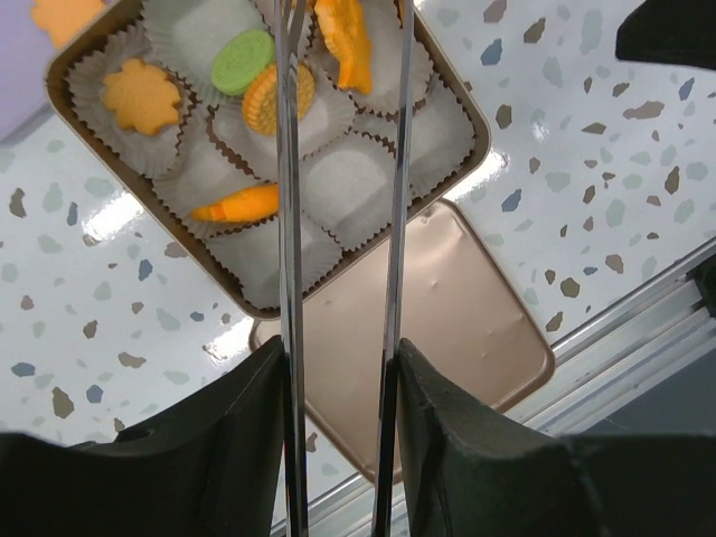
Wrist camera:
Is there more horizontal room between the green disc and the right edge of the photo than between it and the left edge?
Yes
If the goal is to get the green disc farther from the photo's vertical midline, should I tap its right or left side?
Right
